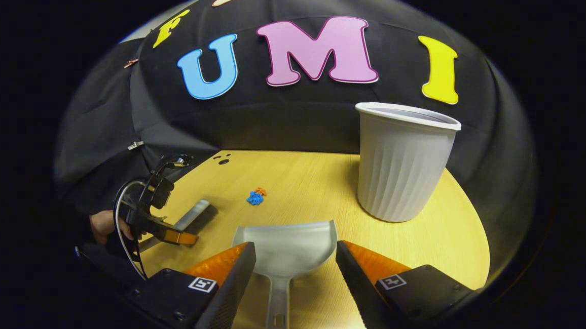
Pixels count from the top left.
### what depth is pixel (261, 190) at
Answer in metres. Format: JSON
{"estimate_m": 0.441}

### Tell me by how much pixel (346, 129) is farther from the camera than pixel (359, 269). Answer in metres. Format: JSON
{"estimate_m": 0.445}

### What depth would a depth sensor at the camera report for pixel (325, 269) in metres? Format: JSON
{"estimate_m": 0.222}

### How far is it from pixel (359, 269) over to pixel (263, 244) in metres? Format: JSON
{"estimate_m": 0.249}

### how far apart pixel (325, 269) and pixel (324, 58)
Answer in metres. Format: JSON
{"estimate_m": 0.594}

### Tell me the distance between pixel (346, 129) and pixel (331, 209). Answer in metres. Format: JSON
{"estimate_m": 0.319}

